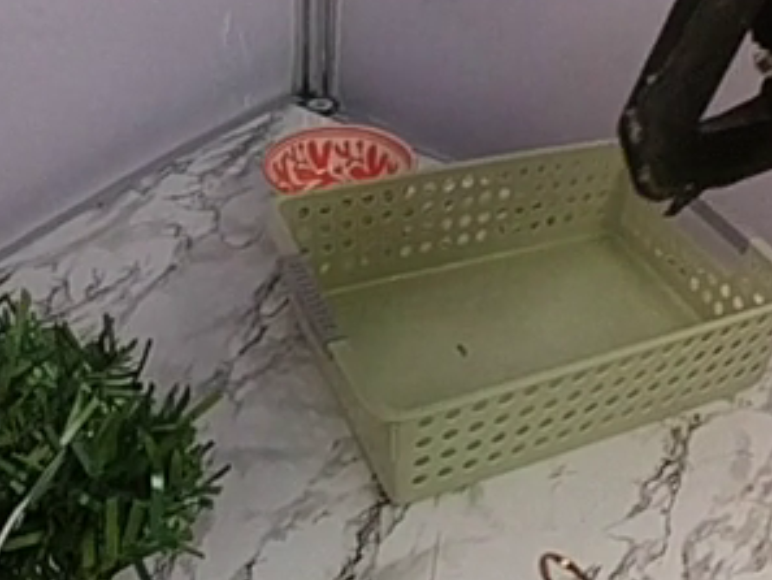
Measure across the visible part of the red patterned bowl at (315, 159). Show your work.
Actual size ≈ 11.2 cm
Edge pixels: (263, 168), (404, 143)
Size in pixels = √((404 − 263)² + (168 − 143)²) = 143 px
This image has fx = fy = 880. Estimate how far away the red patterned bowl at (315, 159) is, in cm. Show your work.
Distance = focal length × actual size ÷ size in pixels = 880 × 11.2 ÷ 143 = 68.9 cm
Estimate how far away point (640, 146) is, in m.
0.13
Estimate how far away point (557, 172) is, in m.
0.64
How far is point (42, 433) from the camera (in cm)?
13.9
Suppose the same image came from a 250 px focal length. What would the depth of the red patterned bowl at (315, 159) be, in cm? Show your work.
Distance = focal length × actual size ÷ size in pixels = 250 × 11.2 ÷ 143 = 19.6 cm
